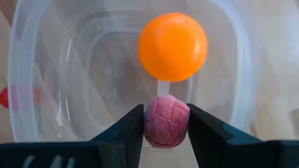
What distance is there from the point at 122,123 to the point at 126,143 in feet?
0.052

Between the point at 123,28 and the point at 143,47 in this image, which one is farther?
the point at 123,28

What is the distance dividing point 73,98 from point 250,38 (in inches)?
7.57

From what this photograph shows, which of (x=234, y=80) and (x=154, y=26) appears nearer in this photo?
(x=154, y=26)

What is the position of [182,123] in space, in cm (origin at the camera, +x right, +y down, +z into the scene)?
(1.8, 2.3, 8.9)

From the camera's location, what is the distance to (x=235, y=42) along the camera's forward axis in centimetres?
15.5

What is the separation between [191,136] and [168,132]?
1.6 centimetres

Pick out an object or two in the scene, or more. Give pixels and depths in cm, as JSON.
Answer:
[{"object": "orange ball", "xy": [172, 45], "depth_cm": 10.2}, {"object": "tupperware", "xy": [42, 70], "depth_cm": 14.6}]

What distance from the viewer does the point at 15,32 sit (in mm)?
141

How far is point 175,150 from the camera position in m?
0.166

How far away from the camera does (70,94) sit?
151 millimetres

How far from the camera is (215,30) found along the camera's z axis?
0.152 metres

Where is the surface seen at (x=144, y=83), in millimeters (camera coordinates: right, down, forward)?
(-7, -2, 154)

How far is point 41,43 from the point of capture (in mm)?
143

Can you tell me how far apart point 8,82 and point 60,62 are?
0.176 feet

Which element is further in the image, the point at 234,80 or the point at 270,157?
the point at 234,80

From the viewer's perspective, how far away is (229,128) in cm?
6.9

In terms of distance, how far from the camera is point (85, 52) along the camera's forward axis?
0.147 m
